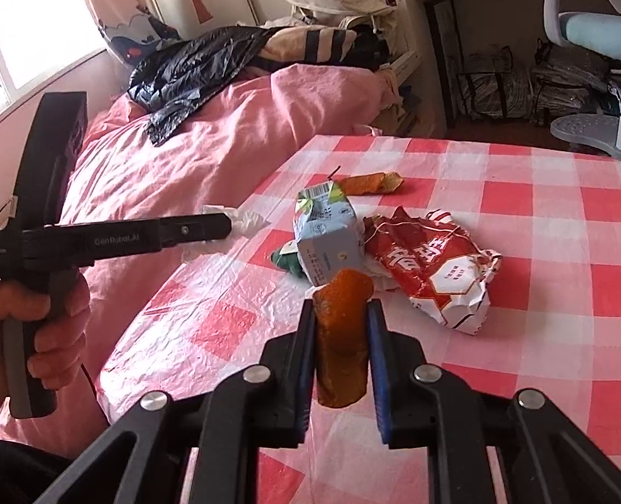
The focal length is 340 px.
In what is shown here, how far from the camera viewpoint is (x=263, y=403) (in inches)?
2.84

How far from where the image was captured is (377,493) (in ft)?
0.54

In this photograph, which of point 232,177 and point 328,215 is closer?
point 328,215

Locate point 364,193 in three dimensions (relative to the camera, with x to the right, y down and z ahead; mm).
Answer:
(62, -67, 381)

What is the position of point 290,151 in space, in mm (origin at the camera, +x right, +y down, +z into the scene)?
(-33, -160, 522)

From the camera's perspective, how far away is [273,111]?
584mm

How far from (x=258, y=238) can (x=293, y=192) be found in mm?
86

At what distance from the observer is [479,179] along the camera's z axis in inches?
13.03

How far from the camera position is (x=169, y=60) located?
3.448ft

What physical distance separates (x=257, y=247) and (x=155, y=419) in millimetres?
320

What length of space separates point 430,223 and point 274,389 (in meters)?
0.26

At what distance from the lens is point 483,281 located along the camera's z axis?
0.677 feet

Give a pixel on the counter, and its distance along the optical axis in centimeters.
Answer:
[561, 343], 18.2 centimeters

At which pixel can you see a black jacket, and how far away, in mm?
[201,76], 759 mm

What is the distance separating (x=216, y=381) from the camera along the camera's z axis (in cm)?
26.5

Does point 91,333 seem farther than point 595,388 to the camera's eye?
Yes

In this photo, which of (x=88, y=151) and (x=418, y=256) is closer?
(x=418, y=256)

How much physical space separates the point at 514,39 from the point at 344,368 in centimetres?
163.8

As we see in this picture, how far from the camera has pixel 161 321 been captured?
338mm
